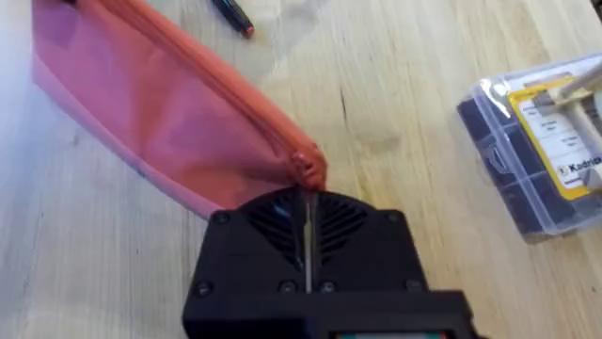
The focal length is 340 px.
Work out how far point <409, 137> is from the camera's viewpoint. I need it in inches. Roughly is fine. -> The camera is 12 in from point <409, 137>.
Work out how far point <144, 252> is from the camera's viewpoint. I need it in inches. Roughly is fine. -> The camera is 9 in from point <144, 252>.
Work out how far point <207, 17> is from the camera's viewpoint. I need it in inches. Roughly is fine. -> The camera is 12 in from point <207, 17>.
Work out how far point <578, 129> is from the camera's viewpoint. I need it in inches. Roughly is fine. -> The camera is 11 in from point <578, 129>.
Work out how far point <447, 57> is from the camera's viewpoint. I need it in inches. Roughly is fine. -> The camera is 13 in from point <447, 57>.
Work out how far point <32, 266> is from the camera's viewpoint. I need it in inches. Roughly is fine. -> The camera is 9 in from point <32, 266>.
